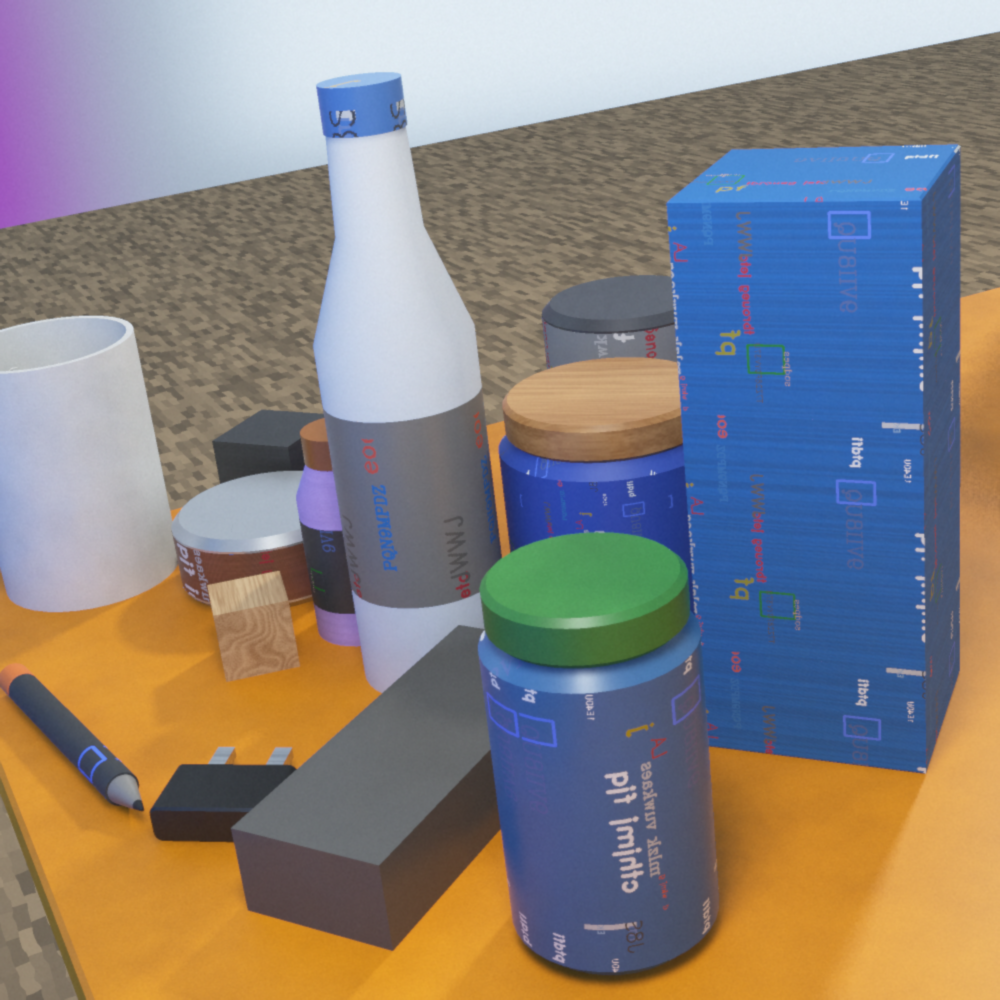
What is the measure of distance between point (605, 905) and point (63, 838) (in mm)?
214

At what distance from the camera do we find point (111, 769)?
58.9 cm

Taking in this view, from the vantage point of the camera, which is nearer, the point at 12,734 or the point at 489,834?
the point at 489,834

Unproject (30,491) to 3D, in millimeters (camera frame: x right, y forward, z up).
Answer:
(-206, 723, 4)

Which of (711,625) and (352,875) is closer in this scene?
(352,875)

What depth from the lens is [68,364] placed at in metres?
0.706

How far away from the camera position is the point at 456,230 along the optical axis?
431.4 centimetres

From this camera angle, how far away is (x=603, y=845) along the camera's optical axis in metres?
0.453

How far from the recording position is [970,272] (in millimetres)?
3478

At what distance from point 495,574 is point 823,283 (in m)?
0.137

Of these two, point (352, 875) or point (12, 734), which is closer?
point (352, 875)

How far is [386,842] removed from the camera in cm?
49.7

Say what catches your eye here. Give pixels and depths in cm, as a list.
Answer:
- plug [215, 795]: 56.4 cm
- box [823, 445]: 52.0 cm

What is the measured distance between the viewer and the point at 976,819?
52.8cm

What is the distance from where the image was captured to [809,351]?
0.510 meters

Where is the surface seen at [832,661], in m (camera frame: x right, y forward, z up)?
(0.111, 0.550, -0.054)

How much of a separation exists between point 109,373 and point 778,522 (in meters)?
0.325

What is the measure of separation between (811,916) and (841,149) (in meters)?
0.248
